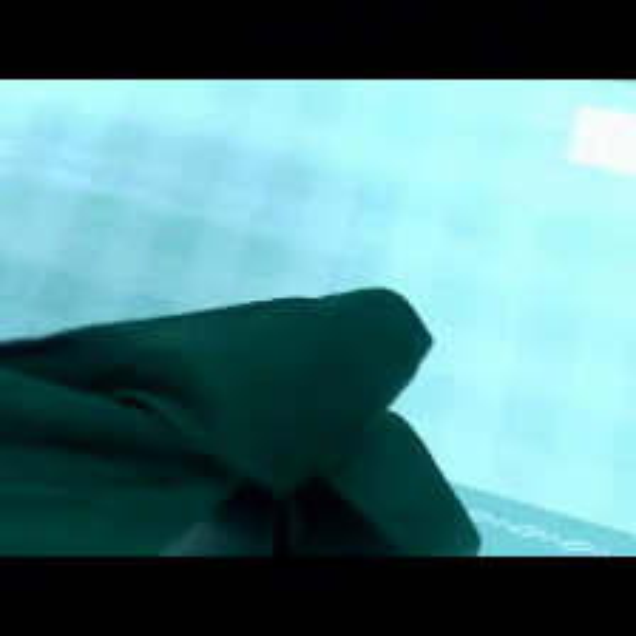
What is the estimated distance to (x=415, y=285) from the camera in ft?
1.725

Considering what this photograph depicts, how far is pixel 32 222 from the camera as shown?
22.72 inches

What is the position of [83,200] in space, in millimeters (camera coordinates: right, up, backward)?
(-171, 136, -577)

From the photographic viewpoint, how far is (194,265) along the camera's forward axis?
1.809ft

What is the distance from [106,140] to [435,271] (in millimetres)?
316

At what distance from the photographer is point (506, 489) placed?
47.9 centimetres

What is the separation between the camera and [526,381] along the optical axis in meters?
0.496

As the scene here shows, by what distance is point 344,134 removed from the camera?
56.4 cm

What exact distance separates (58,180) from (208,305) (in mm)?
186

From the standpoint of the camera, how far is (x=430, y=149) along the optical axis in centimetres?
55.1

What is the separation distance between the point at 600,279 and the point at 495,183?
11.4cm

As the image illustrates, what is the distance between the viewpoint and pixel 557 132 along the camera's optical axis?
545 millimetres

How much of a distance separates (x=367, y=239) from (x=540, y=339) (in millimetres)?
158

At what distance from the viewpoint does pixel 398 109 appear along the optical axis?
0.563 m

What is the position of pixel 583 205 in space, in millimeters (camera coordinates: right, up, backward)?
(248, 119, -526)

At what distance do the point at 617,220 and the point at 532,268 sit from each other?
3.11 inches

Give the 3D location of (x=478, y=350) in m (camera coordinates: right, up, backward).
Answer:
(0.157, 0.002, -0.507)

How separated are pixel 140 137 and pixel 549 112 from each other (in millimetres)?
354
